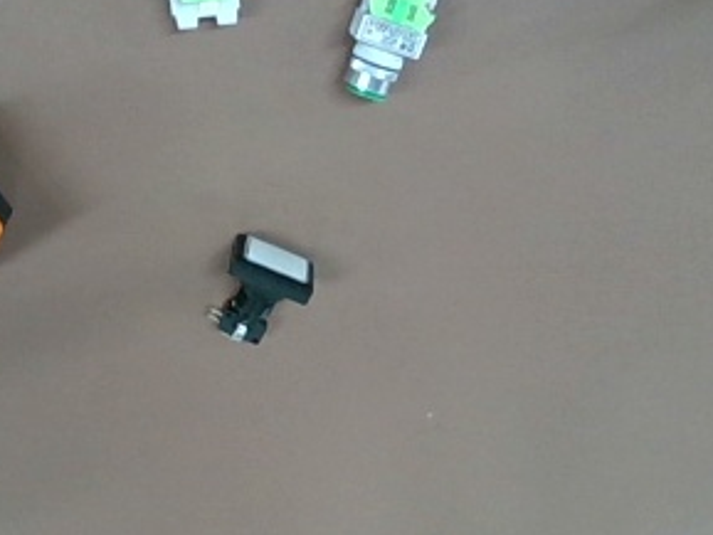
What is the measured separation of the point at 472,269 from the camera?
603mm

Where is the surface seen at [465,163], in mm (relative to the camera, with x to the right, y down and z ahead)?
(62, -62, 576)

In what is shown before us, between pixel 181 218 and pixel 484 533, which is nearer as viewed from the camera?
pixel 181 218

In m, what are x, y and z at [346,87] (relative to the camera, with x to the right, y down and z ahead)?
(-0.007, -0.103, 0.548)

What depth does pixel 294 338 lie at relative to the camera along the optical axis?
604mm

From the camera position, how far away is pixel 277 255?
0.564 metres

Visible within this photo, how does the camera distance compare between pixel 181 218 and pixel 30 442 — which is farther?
pixel 30 442

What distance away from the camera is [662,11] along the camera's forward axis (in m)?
0.558

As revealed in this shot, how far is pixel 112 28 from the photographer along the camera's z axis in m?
0.515

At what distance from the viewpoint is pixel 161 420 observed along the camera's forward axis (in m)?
0.613

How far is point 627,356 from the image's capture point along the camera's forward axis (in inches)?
25.24

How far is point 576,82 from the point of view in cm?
56.6

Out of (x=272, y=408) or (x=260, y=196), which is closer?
(x=260, y=196)

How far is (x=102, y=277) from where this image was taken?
570 mm

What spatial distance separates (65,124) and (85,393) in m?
0.176

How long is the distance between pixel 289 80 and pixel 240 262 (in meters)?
0.109

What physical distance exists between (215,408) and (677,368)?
29.7 centimetres

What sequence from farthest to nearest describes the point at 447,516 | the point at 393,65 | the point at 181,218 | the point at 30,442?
1. the point at 447,516
2. the point at 30,442
3. the point at 181,218
4. the point at 393,65

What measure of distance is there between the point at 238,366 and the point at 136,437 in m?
0.084

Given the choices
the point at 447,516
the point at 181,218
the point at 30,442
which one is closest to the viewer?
the point at 181,218

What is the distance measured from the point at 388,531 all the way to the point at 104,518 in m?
0.193

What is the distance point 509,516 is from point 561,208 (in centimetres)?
22.1

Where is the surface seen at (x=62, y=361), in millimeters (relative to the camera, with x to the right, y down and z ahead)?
(-185, 59, 587)
